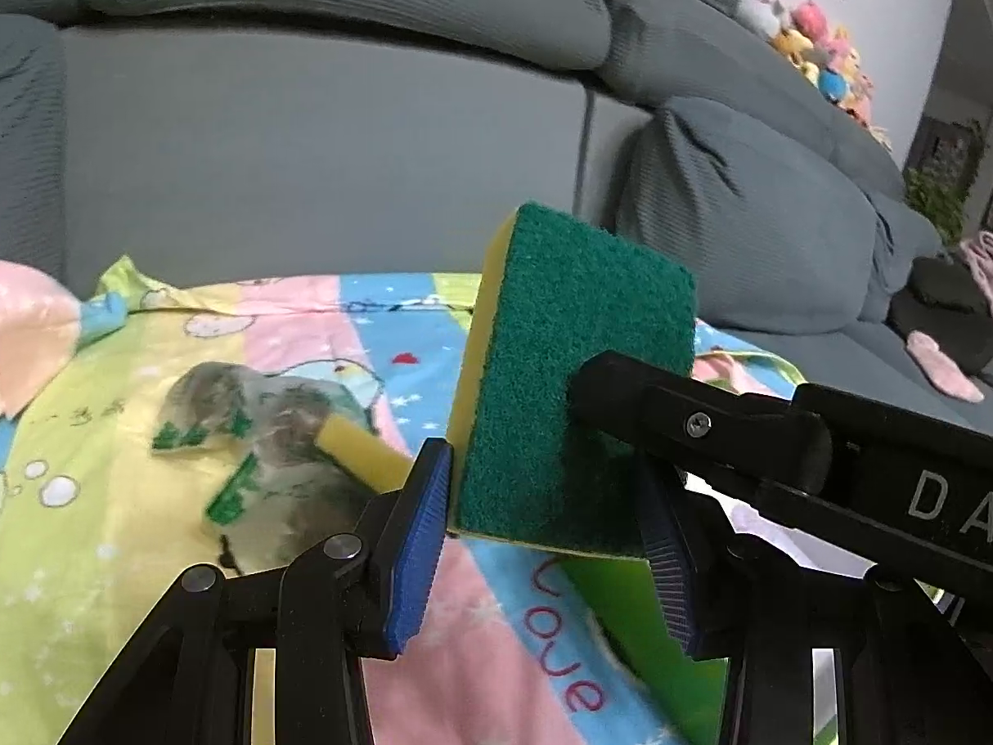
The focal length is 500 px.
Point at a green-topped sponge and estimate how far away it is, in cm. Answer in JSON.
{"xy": [566, 291], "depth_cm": 12.0}
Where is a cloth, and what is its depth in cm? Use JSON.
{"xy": [943, 373], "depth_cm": 94.2}
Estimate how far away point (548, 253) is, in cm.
12.0
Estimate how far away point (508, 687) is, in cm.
21.8
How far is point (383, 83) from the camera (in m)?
0.554
